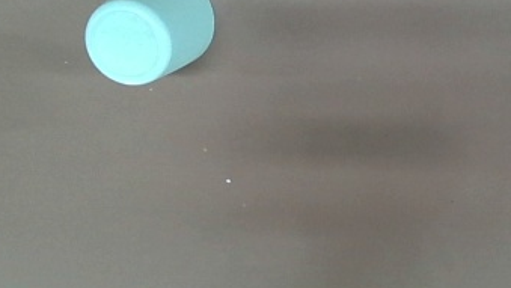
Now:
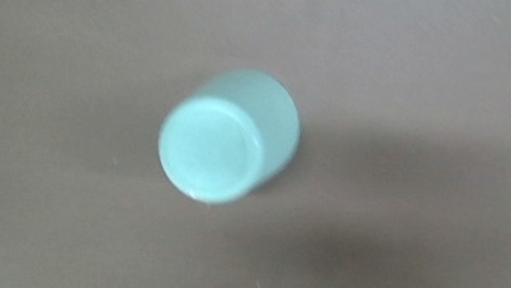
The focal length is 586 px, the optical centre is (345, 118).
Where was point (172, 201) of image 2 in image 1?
[116, 89]
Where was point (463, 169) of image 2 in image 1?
[359, 33]
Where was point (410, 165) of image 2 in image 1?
[314, 34]
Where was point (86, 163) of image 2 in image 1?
[43, 67]
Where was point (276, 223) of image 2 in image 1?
[210, 97]
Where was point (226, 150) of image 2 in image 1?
[139, 41]
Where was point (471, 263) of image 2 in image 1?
[377, 111]
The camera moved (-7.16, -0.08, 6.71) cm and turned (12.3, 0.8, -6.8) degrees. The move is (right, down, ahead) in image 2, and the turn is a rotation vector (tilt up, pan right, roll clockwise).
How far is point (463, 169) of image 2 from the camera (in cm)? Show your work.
Same point in image 1: (359, 33)
Lens distortion: small
With the camera's turn undone = (359, 33) rotated by (-12.3, -0.8, 6.8) degrees = (353, 161)
Parallax in x = 353 - 463 = -110 px
Pixels from centre = 353 - 345 = 8 px
Depth = (focal length * move right - pixels from centre * move ahead) / parallax = (586 * (-7.16) - 8 * 6.71) / (-110) = (-4195.76 - 53.68) / (-110) = -4249.44 / (-110) = 38.6 cm
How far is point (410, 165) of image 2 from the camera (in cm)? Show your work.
Same point in image 1: (314, 34)
Lens distortion: small
With the camera's turn undone = (314, 34) rotated by (-12.3, -0.8, 6.8) degrees = (309, 157)
Parallax in x = 309 - 410 = -101 px
Pixels from centre = 309 - 345 = -36 px
Depth = (focal length * move right - pixels from centre * move ahead) / parallax = (586 * (-7.16) - (-36) * 6.71) / (-101) = (-4195.76 - (-241.56)) / (-101) = -3954.2 / (-101) = 39.2 cm
